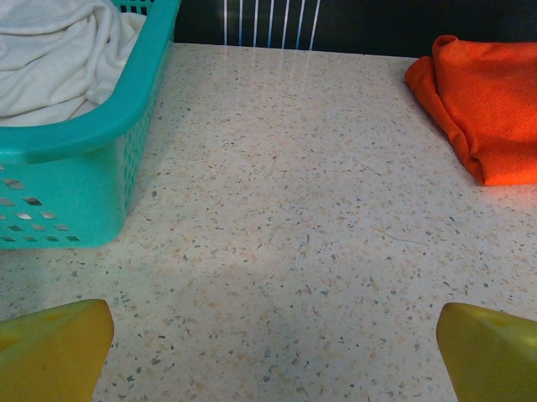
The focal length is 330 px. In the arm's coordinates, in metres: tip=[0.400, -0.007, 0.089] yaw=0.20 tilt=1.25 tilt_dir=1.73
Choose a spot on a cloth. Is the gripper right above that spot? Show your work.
Cloth: pixel (476, 88)
Going straight down, the gripper lands at: (254, 392)
Gap right in the image: about 0.185 m
Gap up in the image: about 0.238 m
Image right, in the arm's axes = (cos(yaw), sin(yaw)) = (cos(0.20), sin(0.20)) = (0.980, 0.199)
Image up, in the arm's axes = (-sin(yaw), cos(yaw)) = (-0.199, 0.980)
Move = gap right * image right + gap up * image up = 0.185 * (0.980, 0.199) + 0.238 * (-0.199, 0.980) = (0.134, 0.270) m
Target = tip + move = (0.400, -0.007) + (0.134, 0.270) = (0.534, 0.263) m
Distance to move = sqrt(0.134^2 + 0.270^2) = 0.301 m
Lined up (within 0.02 m)? 0.301 >= 0.02, so no
